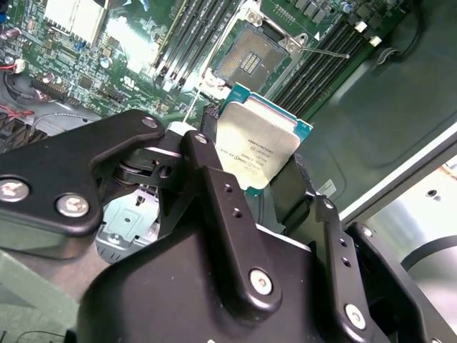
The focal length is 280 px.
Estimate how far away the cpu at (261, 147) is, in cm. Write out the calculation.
Real span ≈ 4.1 cm
Opposite edges: (217, 121), (286, 162)
Span in pixels = sqrt((286 - 217)^2 + (162 - 121)^2) = 80 px
Depth = focal length * real span / span in pixels = 280 * 4.1 / 80 = 14.3 cm
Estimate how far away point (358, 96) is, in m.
0.27
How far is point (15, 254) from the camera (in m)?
0.06
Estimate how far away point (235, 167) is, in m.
0.15
